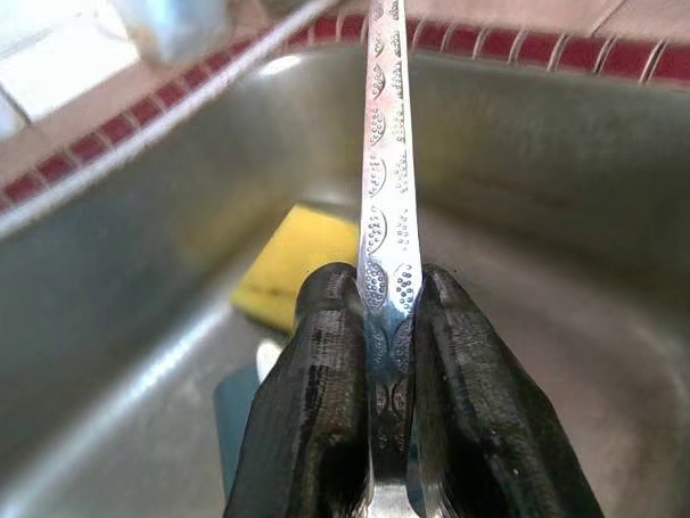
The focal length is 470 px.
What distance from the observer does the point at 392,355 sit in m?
0.09

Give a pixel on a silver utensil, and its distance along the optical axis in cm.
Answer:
[389,151], 11.2 cm

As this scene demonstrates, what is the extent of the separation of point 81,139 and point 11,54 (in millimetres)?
72

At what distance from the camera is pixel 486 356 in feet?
0.22

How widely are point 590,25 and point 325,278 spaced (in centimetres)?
18.6

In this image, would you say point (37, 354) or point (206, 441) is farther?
point (206, 441)

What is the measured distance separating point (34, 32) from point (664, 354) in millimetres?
406

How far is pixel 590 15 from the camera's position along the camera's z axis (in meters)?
0.20

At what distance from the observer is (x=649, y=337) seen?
257 mm

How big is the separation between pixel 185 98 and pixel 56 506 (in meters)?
0.25

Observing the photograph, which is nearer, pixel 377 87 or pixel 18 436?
pixel 377 87

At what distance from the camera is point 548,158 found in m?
0.23

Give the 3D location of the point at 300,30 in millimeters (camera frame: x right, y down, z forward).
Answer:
(-28, -139, 276)

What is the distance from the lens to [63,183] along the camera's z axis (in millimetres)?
230

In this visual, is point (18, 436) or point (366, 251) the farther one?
point (18, 436)

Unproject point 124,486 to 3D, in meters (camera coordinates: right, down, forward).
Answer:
(-0.133, 0.137, 0.277)

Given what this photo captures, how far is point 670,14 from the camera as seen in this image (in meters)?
0.18

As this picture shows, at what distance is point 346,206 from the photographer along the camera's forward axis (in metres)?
0.35
